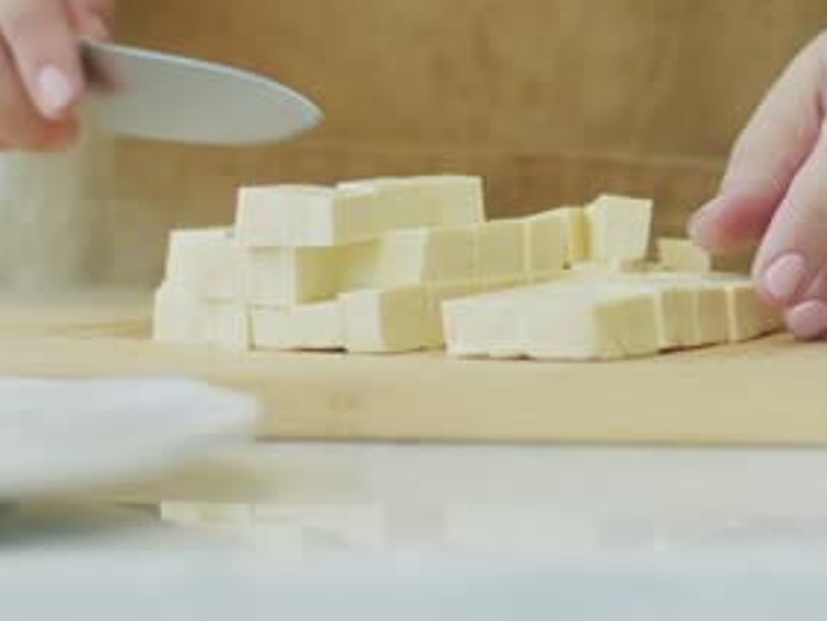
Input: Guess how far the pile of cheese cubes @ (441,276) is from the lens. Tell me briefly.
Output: From the viewpoint of this photo, the pile of cheese cubes @ (441,276) is 985 mm away.
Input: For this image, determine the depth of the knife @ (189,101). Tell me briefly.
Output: Looking through the camera, the knife @ (189,101) is about 1043 mm away.
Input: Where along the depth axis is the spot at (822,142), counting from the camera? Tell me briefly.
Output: The spot at (822,142) is at a depth of 973 mm.
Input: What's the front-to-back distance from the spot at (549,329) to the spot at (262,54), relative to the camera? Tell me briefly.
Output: The spot at (262,54) is farther from the camera than the spot at (549,329) by 414 mm.
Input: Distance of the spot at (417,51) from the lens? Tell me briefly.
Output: The spot at (417,51) appears at a camera distance of 1332 mm.
